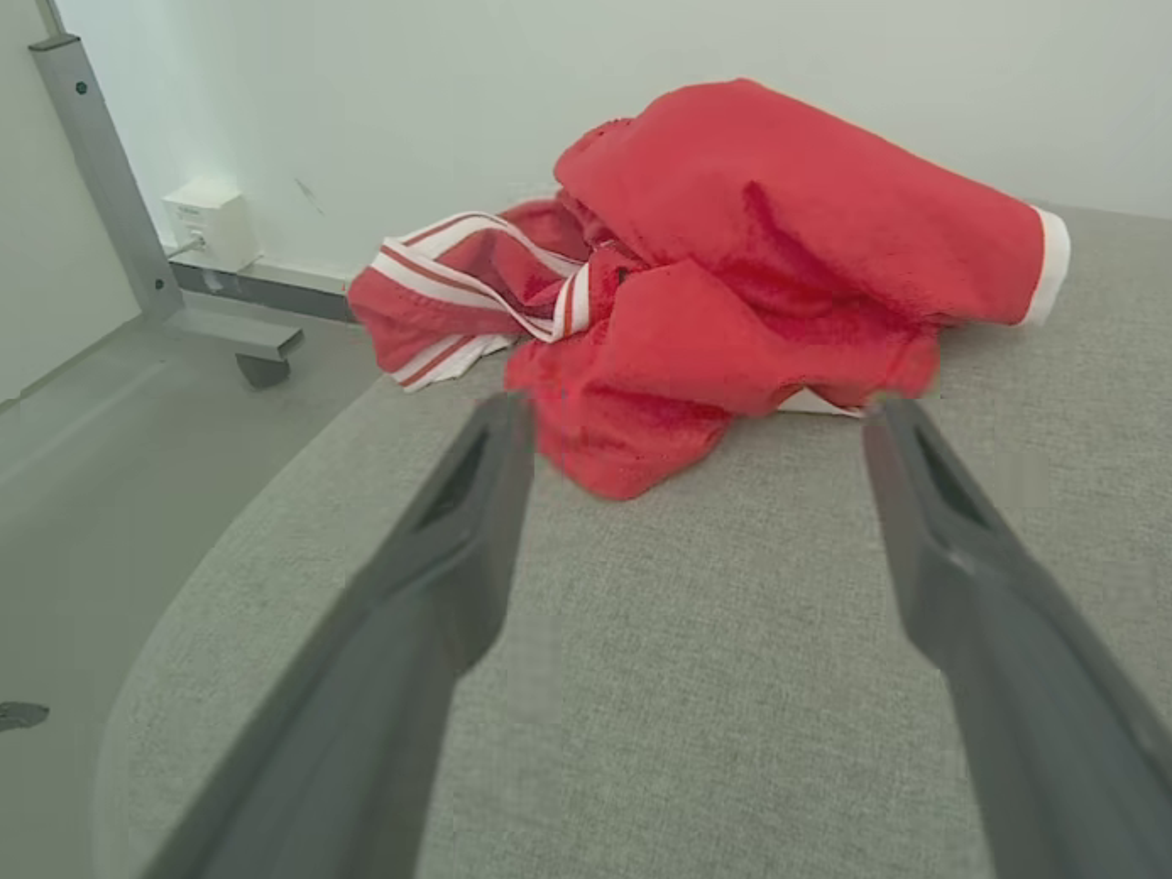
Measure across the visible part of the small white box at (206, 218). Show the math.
Actual size ≈ 10.5 cm
Edge pixels: (195, 182), (223, 269)
Size in the image = √((223 − 195)² + (269 − 182)²) = 91 px
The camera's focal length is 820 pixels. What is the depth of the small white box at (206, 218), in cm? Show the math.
Distance from the camera = focal length × actual size ÷ size in the image = 820 × 10.5 ÷ 91 = 94.6 cm
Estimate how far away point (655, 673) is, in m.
0.26
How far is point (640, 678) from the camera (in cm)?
25.5
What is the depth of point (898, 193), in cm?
31.9
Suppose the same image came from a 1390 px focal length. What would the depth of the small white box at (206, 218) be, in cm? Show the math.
Distance from the camera = focal length × actual size ÷ size in the image = 1390 × 10.5 ÷ 91 = 160.4 cm
